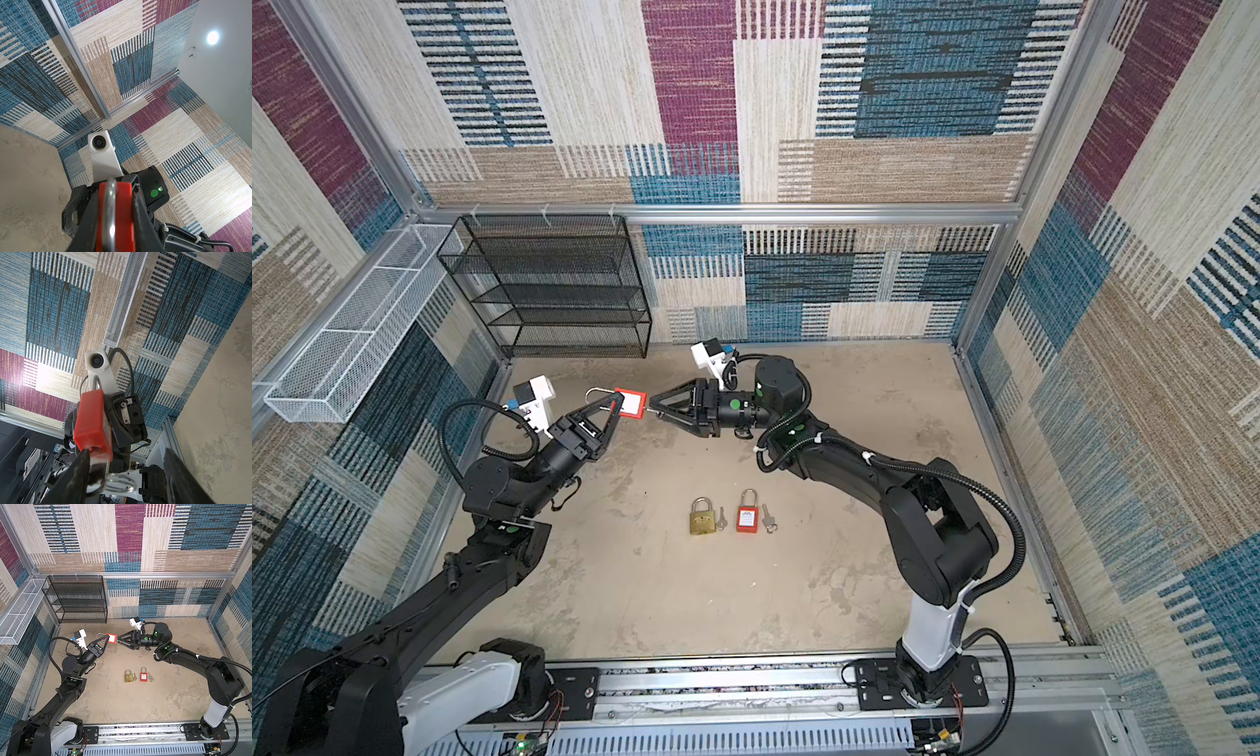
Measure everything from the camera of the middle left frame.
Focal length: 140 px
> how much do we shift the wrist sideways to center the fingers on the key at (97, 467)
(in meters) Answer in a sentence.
Measured sideways from the fingers, the position of the key at (97, 467) is 0.020m left.
